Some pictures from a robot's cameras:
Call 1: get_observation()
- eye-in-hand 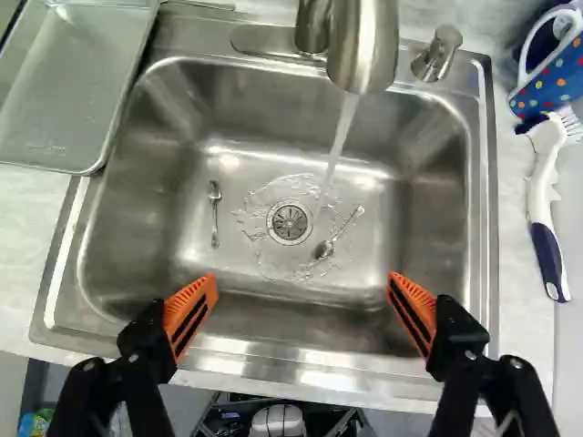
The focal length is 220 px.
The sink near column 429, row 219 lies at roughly 411 millimetres from the camera.
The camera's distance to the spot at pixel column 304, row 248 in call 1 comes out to 528 millimetres.
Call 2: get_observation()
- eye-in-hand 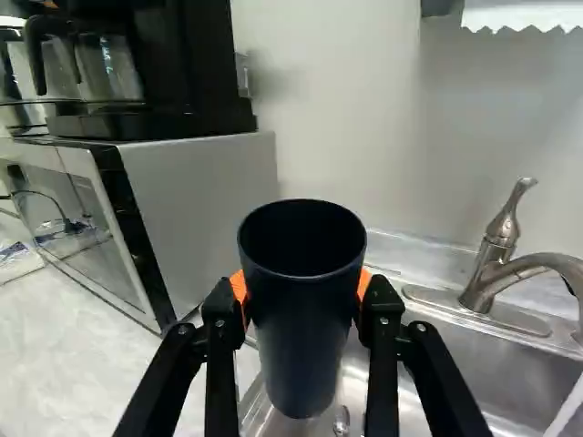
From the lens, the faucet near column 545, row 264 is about 273 millimetres away.
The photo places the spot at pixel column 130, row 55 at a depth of 364 millimetres.
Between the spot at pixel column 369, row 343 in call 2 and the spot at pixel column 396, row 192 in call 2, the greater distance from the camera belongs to the spot at pixel column 396, row 192 in call 2.
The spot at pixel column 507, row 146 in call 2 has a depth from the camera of 402 millimetres.
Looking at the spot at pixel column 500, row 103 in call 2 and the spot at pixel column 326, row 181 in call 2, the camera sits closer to the spot at pixel column 500, row 103 in call 2.
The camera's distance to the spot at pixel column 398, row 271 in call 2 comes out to 556 millimetres.
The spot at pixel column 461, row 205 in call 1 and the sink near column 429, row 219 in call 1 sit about 79 millimetres from each other.
